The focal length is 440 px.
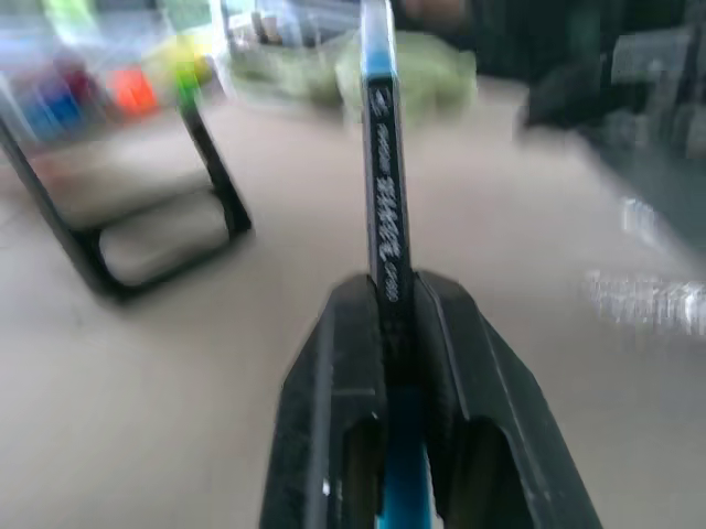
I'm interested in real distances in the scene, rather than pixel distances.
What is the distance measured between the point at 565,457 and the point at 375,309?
0.037 metres

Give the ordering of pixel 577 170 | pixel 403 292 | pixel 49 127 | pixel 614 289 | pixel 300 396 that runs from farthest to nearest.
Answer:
pixel 577 170, pixel 614 289, pixel 49 127, pixel 403 292, pixel 300 396

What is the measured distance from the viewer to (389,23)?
123mm

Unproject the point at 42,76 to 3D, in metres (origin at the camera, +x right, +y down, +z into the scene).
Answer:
(-0.111, -0.068, 0.153)

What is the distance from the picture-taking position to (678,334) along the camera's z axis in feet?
0.663

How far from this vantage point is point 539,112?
0.182 meters

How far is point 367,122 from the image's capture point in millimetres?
100

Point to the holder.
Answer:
(131, 243)

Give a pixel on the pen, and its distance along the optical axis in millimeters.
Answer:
(381, 198), 93 millimeters

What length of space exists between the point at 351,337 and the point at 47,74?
0.529 feet

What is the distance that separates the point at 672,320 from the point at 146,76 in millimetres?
259

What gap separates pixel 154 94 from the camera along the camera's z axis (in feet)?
0.536

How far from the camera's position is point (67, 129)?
0.498 ft

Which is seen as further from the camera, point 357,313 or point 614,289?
point 614,289

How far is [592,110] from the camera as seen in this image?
171 millimetres

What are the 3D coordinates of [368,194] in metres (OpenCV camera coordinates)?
(0.004, -0.016, 0.096)

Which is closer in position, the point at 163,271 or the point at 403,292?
the point at 403,292

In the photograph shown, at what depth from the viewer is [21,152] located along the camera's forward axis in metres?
0.156

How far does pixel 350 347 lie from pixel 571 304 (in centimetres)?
18.0
